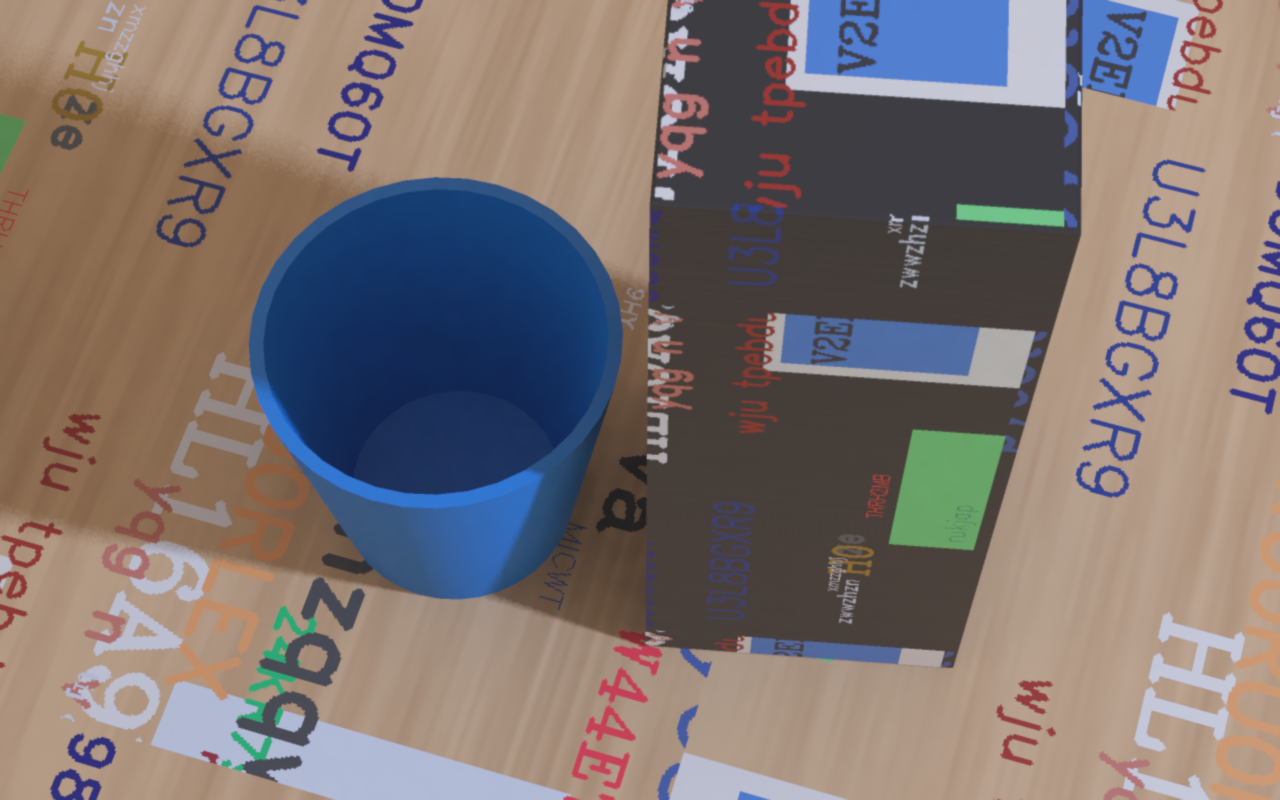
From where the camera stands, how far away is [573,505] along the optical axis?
60.5 cm

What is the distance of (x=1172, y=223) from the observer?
0.658m

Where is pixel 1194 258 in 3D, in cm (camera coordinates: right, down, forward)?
(13.4, -3.4, 65.4)

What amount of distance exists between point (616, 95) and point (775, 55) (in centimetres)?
23.1

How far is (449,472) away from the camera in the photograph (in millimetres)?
624

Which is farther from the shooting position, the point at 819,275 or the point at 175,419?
the point at 175,419

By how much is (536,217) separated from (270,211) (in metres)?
0.112

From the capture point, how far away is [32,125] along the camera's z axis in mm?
670

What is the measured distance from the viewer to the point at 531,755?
598 mm

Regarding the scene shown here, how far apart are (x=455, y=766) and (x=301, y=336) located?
10.1cm

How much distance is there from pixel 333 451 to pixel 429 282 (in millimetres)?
44

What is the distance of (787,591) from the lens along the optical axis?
574 mm

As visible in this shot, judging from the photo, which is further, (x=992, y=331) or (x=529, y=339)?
(x=529, y=339)

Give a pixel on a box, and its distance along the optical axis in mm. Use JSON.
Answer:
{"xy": [849, 311], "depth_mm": 461}

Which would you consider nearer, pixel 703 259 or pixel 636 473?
pixel 703 259

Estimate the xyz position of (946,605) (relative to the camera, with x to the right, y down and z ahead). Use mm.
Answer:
(65, 44, 574)

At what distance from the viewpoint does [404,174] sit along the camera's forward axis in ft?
2.180

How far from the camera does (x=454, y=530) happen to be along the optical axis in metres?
0.558
